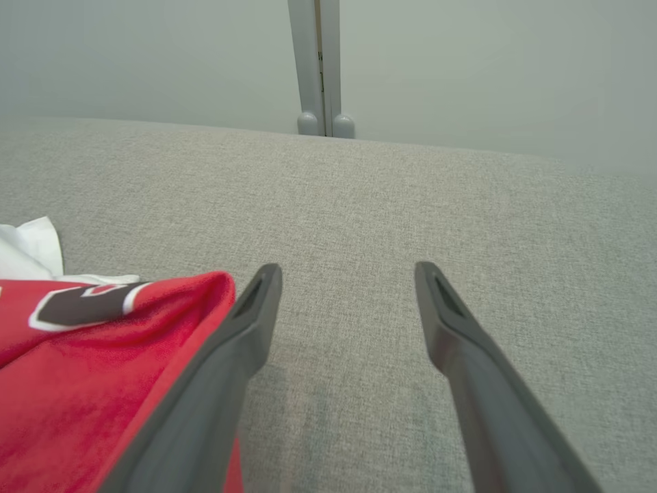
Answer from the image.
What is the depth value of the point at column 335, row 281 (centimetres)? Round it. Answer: The camera is 21 centimetres from the point at column 335, row 281.
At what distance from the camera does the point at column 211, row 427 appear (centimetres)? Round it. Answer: That's 6 centimetres.
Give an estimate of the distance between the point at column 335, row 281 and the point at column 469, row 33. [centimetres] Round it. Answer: Estimated: 44 centimetres.
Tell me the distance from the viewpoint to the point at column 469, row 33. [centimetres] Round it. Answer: 45 centimetres, roughly.
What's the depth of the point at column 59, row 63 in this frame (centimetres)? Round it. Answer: Maybe 64 centimetres.
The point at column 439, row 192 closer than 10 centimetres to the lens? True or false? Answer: false
